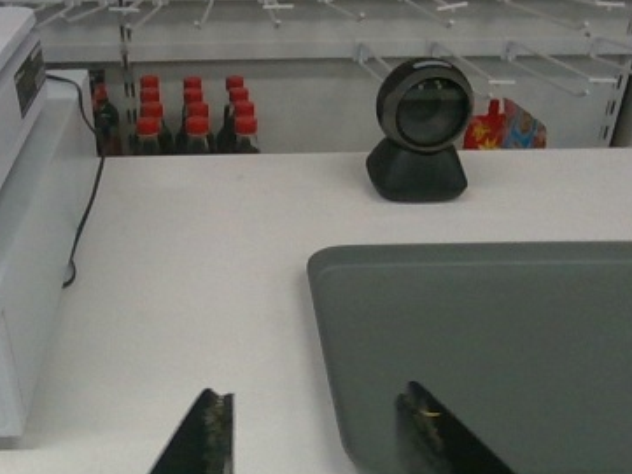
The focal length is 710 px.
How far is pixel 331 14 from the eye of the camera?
3.795ft

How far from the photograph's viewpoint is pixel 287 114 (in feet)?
4.042

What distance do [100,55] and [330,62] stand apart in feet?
1.239

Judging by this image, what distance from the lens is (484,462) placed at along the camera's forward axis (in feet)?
0.270

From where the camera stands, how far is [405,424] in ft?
0.325

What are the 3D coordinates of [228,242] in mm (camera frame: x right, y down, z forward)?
(-77, 4, 620)

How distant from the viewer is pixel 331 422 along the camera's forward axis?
0.433m

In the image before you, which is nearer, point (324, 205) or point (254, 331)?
point (254, 331)

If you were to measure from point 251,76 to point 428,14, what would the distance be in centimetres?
30.4

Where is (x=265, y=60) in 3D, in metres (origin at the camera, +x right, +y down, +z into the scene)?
(-0.084, -0.294, 1.174)

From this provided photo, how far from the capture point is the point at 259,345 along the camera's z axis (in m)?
0.496

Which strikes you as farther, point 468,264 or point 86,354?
point 468,264

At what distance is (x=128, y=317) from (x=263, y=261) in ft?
0.430

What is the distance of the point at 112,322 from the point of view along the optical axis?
506 mm

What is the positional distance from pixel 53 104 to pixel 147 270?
0.176m

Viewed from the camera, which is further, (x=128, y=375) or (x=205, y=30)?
(x=205, y=30)

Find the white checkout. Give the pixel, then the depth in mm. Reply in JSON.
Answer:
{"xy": [195, 273], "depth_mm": 573}

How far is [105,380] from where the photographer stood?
17.75 inches
